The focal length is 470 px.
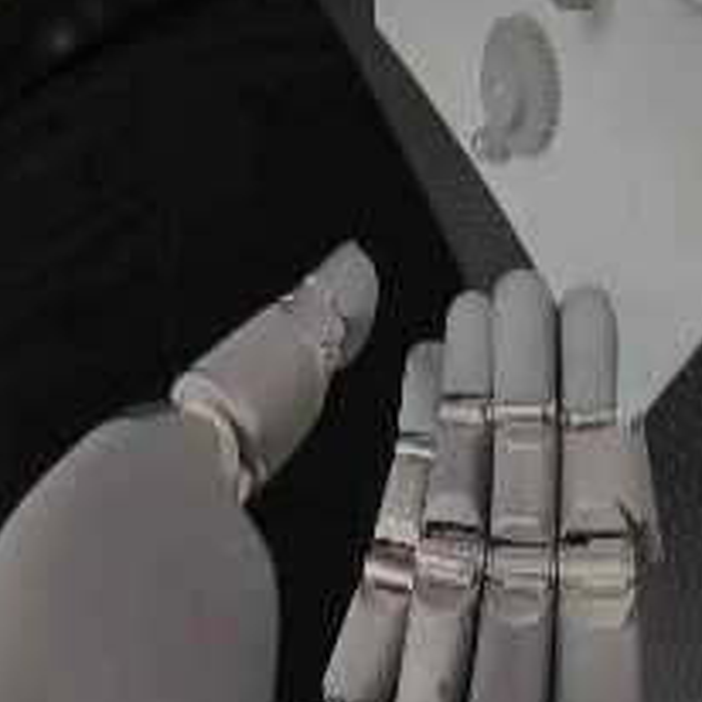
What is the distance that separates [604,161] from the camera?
0.199m

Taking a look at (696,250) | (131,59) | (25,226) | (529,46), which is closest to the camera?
(696,250)

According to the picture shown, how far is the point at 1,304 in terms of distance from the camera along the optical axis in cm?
88.7

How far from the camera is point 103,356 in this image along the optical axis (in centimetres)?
78.2

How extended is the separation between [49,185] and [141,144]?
279 millimetres

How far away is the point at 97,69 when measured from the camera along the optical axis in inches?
49.07

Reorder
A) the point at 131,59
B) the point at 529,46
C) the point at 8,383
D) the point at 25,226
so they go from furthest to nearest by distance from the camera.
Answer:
the point at 131,59 → the point at 25,226 → the point at 8,383 → the point at 529,46

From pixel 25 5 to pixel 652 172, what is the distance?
5.098ft

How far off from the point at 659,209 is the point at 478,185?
0.632 feet

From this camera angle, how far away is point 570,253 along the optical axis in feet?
0.825

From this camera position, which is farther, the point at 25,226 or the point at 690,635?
the point at 25,226

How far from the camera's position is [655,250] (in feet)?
0.593

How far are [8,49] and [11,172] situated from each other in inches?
12.71

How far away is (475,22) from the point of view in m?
0.274

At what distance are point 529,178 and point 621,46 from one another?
11.2cm

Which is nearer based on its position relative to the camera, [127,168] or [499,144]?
[499,144]

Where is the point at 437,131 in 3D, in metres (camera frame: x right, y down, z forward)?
(0.079, -0.159, 0.401)

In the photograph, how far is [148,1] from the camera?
119.1cm

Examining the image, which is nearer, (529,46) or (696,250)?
(696,250)

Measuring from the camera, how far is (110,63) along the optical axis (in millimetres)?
1252

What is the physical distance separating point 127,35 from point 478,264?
1351mm

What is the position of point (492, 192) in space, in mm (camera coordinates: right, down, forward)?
(105, -96, 335)

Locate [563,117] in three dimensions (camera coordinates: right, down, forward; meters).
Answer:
(0.111, -0.100, 0.220)
